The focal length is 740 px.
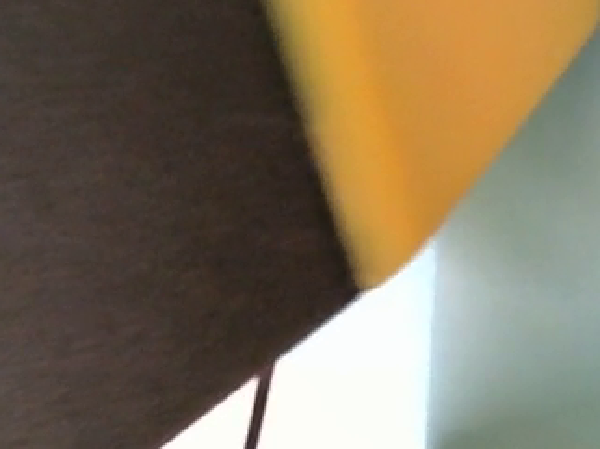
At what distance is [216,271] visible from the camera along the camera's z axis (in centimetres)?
4.8

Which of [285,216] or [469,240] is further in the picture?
[469,240]

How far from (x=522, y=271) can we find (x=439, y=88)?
0.05 metres

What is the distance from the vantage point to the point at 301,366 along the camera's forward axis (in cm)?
12.3

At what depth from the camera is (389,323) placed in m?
0.11

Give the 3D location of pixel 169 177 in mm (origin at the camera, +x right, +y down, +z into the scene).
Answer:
(-8, -3, 46)

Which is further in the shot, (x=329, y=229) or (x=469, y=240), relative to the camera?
(x=469, y=240)

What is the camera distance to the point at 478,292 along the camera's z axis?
9.4cm

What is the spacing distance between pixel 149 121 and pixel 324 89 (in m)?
0.01

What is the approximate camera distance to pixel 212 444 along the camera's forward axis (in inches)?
5.79

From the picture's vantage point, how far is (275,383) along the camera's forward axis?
0.423ft

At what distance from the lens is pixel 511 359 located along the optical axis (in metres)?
0.09

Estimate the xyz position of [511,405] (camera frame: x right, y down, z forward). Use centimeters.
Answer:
(2.7, 2.3, 9.2)

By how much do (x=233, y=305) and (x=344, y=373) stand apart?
6.9 cm

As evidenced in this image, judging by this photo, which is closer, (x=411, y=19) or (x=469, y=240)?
(x=411, y=19)

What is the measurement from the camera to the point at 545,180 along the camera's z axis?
0.279 ft

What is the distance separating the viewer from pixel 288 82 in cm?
4.7

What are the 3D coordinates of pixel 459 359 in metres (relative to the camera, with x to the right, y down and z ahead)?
(0.022, 0.018, 0.098)
